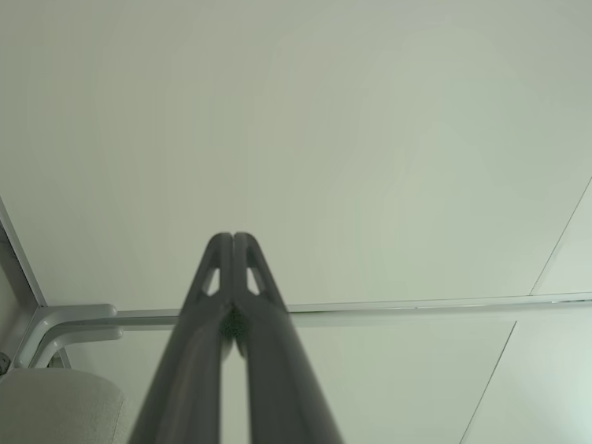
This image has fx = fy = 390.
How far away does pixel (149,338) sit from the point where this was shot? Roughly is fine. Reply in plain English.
The distance between the lens and pixel (149,338) is 37 in.
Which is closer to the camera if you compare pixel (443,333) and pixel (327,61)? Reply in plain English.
Of pixel (443,333) and pixel (327,61), nearest the camera position is pixel (327,61).
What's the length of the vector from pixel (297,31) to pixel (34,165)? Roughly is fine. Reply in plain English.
Pixel (297,31) and pixel (34,165) sit about 20 in from each other.
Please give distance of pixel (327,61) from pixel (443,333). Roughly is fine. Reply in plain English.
A straight line from pixel (327,61) to pixel (443,333) would be 28 in long.
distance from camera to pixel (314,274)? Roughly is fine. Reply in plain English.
Pixel (314,274) is at a depth of 34 in.
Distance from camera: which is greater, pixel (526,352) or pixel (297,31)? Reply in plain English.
Looking at pixel (526,352) and pixel (297,31), the one further back is pixel (526,352).
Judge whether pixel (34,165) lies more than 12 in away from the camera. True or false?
true
